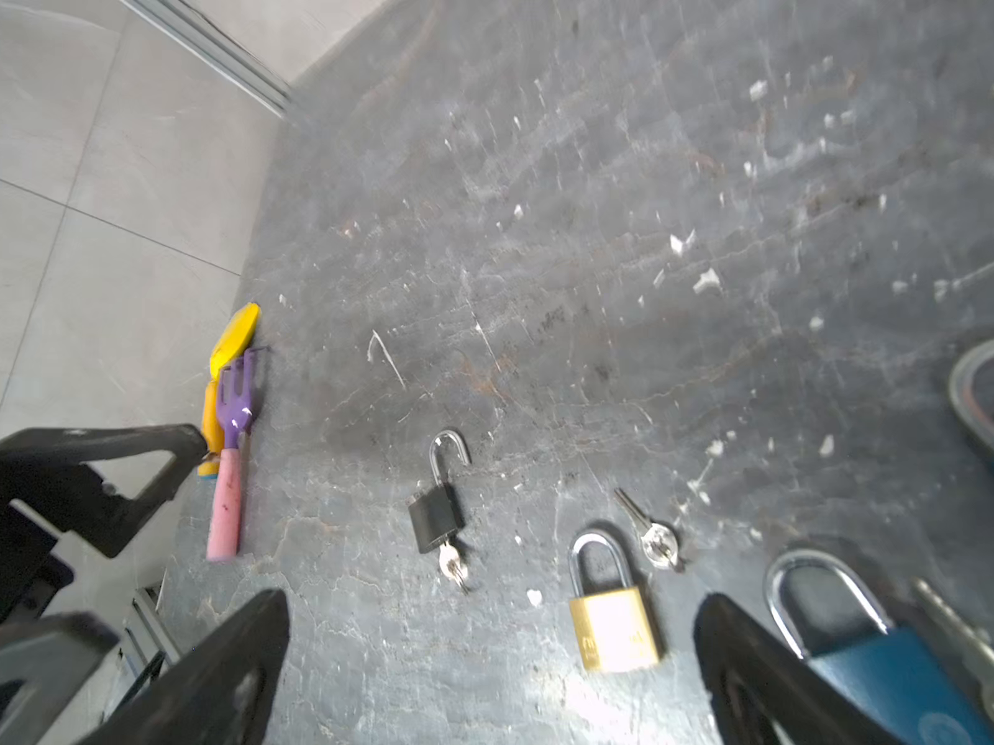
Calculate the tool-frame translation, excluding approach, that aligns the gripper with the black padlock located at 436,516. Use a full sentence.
To center the black padlock located at 436,516 on the tool axis, the gripper moves 3.2 cm left and 9.8 cm down.

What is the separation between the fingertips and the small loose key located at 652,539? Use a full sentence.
Distance from the claw tips to the small loose key located at 652,539 is estimated at 11.7 cm.

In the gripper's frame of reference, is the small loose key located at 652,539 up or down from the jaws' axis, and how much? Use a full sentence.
The up/down offset of the small loose key located at 652,539 from the tool axis, in gripper coordinates, is 5.8 cm down.

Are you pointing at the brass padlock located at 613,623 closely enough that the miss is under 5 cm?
no

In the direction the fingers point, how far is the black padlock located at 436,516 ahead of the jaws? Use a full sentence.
The approach-axis offset between the TCP and the black padlock located at 436,516 is 12.7 cm.

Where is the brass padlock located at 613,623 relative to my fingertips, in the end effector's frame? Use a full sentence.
Using the gripper's own axes, the move from the fingertips to the brass padlock located at 613,623 is 5.3 cm right, 8.3 cm down and 5.3 cm forward.

